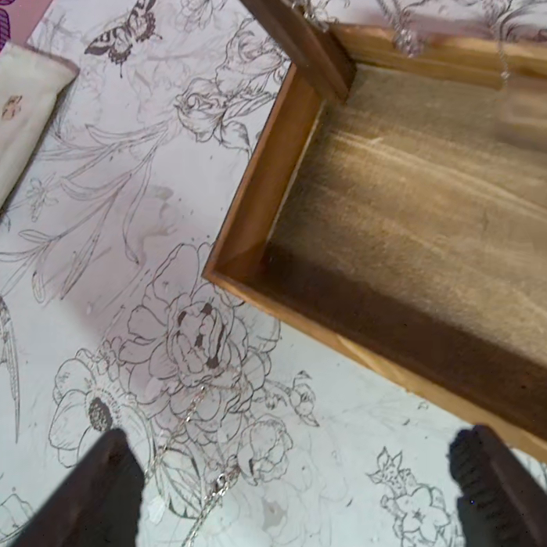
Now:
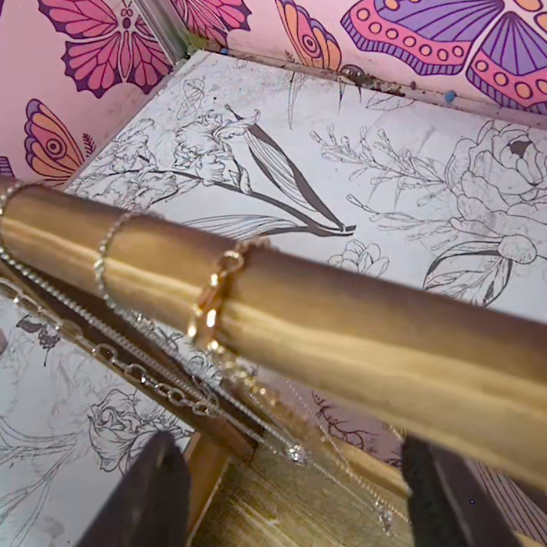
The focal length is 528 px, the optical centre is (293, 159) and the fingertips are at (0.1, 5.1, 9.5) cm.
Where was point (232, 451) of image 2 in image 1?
[329, 90]
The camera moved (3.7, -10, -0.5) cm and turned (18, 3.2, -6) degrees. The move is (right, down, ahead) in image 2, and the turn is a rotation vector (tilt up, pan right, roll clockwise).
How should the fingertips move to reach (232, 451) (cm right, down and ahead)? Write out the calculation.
In image 1: (329, 90)
Lens distortion: small, but non-square pixels can throw off triangulation
Depth ≈ 30.8 cm
Right of the camera ≈ -3.5 cm
Down from the camera ≈ 15.9 cm
Offset = (right, down, depth) - fingertips = (-3.5, 15.9, 30.8) - (0.1, 5.1, 9.5) = (-3.6, 10.8, 21.3) cm
Between the fingers? no
